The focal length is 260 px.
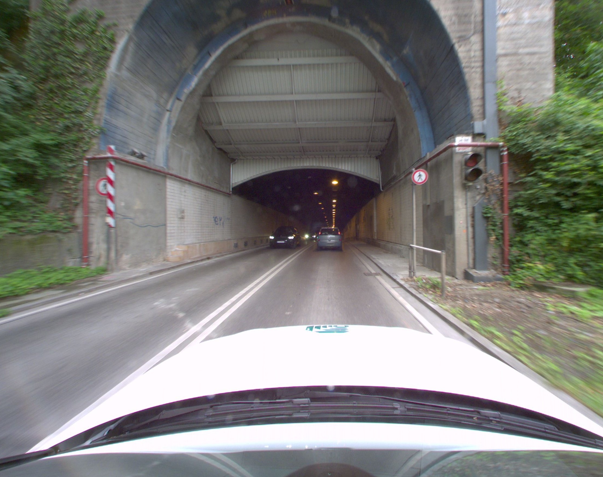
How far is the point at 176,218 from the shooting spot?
11.8m

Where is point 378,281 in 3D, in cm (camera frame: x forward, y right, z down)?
(731, 218, 119)

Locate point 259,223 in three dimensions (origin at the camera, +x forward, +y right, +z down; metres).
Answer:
(24.44, -3.74, -1.42)

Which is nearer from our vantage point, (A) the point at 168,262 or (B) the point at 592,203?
(B) the point at 592,203

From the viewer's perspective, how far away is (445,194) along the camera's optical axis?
731cm

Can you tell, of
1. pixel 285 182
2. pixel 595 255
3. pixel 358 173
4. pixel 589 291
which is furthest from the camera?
pixel 285 182

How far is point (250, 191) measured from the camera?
2007 centimetres

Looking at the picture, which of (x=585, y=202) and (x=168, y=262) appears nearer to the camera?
(x=585, y=202)

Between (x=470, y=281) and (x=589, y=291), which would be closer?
(x=589, y=291)

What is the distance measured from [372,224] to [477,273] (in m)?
14.4

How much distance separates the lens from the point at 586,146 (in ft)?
17.0

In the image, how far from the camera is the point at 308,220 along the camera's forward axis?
60.3 metres

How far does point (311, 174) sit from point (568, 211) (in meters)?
14.9

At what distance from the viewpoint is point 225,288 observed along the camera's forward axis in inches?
267

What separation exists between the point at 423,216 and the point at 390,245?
15.7 ft

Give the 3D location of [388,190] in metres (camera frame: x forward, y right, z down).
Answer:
(15.21, 5.18, -2.81)

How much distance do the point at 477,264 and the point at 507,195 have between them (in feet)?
6.33

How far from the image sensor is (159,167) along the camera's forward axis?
1068 centimetres

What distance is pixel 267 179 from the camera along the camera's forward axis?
18694mm

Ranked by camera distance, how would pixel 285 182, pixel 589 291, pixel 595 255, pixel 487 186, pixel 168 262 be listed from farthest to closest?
pixel 285 182 > pixel 168 262 > pixel 487 186 > pixel 595 255 > pixel 589 291

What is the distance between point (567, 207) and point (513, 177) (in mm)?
1355

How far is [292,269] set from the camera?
32.3ft

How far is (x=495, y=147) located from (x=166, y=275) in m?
10.2
